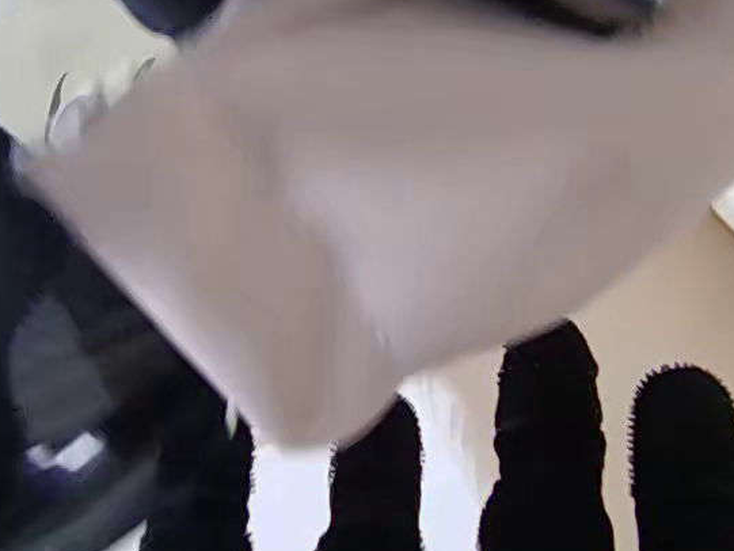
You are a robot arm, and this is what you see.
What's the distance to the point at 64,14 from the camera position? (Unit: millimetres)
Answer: About 680 millimetres from the camera.
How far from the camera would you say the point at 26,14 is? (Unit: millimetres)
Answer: Estimated at 682 millimetres.
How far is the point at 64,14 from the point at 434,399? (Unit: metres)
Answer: Around 0.504 metres.
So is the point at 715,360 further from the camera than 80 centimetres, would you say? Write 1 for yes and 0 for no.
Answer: 0
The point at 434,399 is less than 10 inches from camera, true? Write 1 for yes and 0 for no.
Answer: 0
